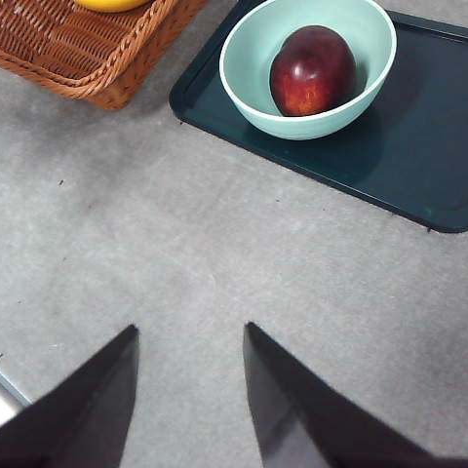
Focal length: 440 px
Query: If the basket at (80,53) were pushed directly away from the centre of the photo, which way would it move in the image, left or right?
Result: Left.
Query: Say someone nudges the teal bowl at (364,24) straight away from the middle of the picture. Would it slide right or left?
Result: Right.
